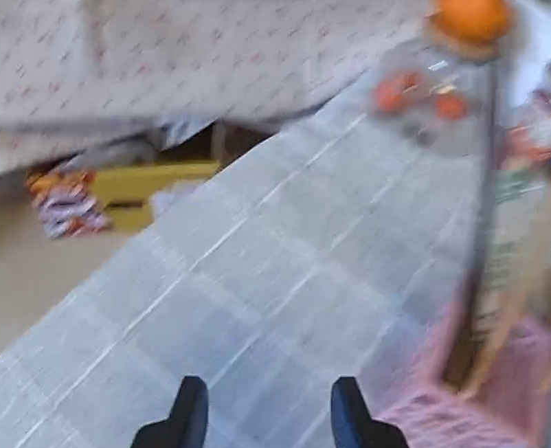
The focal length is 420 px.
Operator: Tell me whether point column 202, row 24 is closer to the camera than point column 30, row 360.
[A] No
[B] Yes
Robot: [A]
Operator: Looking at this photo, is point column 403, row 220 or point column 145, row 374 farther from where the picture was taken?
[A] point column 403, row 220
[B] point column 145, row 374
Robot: [A]
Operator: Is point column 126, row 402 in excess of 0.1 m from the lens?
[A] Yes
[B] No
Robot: [A]
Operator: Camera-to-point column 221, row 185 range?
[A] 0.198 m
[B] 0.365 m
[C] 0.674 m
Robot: [B]
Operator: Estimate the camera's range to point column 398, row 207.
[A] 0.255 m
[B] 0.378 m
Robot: [B]
